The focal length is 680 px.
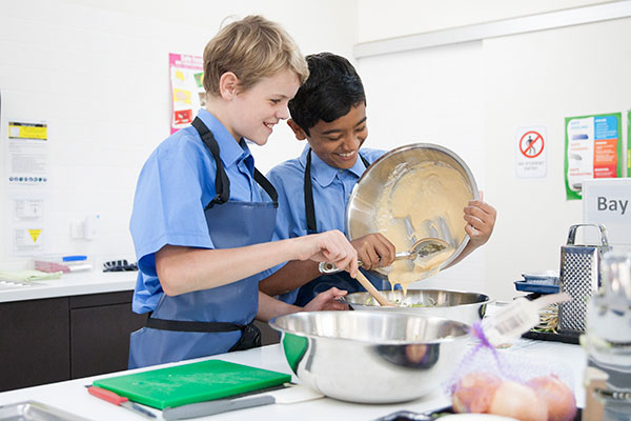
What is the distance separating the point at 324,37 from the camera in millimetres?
4637

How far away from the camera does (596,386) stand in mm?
790

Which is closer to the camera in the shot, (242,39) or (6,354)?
(242,39)

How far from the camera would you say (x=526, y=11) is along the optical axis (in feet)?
13.2

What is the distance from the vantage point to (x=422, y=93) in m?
4.52

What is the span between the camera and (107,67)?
11.3ft

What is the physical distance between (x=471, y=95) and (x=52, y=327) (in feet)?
9.33

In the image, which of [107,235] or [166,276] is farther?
[107,235]

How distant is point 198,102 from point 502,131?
71.5 inches

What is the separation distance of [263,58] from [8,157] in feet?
6.57

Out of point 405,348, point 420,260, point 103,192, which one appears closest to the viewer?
point 405,348

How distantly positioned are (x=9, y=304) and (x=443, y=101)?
9.59 ft

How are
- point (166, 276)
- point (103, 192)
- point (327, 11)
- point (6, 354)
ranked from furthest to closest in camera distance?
1. point (327, 11)
2. point (103, 192)
3. point (6, 354)
4. point (166, 276)

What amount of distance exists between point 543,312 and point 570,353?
0.25 metres

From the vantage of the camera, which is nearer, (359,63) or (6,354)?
(6,354)

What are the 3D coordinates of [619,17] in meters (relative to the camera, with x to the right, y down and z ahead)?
(1.65, -1.04, 3.66)

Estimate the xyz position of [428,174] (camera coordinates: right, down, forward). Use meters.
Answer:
(0.33, -0.10, 1.96)

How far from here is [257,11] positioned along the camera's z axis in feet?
13.7

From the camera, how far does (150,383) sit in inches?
46.1

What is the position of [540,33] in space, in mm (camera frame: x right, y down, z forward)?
(1311, -1034, 3957)

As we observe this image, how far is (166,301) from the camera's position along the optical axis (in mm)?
1548

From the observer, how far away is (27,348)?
2594 mm

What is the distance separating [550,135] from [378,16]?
1.54 meters
